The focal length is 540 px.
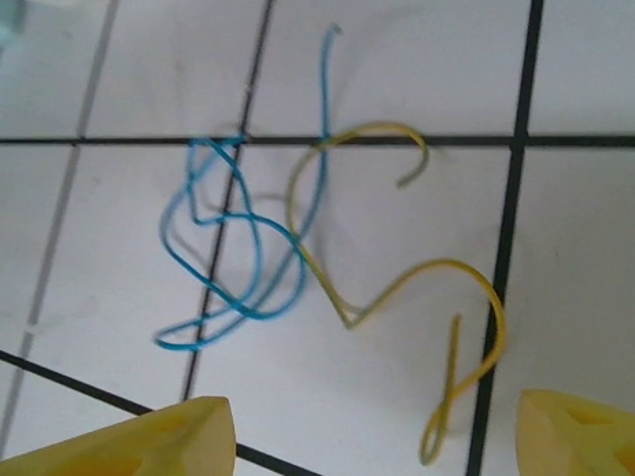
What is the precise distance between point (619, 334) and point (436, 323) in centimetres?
4.4

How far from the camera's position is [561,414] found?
0.077m

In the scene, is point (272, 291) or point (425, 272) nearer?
point (425, 272)

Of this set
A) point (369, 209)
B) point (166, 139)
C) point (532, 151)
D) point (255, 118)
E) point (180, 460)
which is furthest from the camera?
point (166, 139)

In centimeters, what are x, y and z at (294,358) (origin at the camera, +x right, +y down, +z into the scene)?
(-0.7, 3.6, 16.6)

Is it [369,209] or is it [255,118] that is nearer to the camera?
[369,209]

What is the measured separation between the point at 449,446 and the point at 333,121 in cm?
10.2

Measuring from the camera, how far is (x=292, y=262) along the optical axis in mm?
173

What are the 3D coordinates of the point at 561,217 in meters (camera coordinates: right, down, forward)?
(0.061, -0.005, 0.130)

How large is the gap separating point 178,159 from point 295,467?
12.0 centimetres

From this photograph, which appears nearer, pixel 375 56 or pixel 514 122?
pixel 514 122

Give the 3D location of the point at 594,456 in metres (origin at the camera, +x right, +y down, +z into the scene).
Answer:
(0.035, 0.028, 0.066)

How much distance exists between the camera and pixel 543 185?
13.3cm

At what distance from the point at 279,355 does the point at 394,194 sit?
0.061 m

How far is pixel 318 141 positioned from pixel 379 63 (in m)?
0.031

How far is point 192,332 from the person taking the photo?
0.192 meters

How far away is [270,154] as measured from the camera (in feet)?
0.614

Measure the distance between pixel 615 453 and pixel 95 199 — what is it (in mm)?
221

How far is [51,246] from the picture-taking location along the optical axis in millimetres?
249

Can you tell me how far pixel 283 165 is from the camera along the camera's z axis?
0.600 ft

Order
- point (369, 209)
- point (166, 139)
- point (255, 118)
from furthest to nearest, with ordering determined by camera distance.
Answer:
point (166, 139) → point (255, 118) → point (369, 209)

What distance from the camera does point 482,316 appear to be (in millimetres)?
136

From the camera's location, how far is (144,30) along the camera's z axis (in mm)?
243
